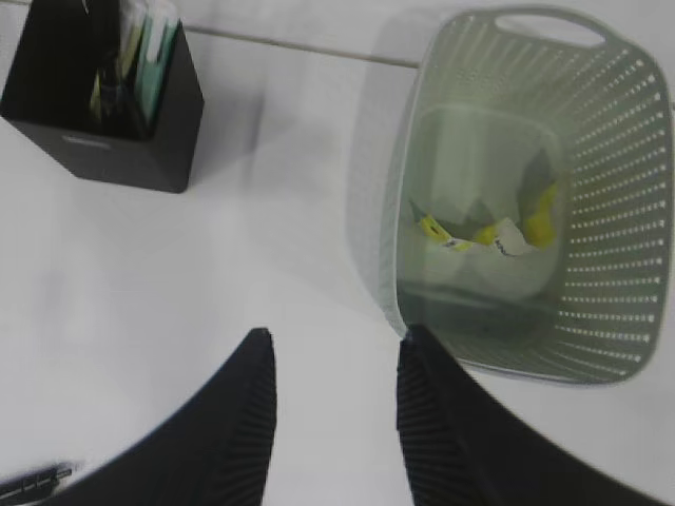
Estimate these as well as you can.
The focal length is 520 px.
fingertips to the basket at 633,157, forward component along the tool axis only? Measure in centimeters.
about 21.1 cm
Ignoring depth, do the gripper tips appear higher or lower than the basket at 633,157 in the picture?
lower
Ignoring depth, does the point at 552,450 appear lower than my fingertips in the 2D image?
yes
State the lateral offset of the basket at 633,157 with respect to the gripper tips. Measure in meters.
right 0.190 m
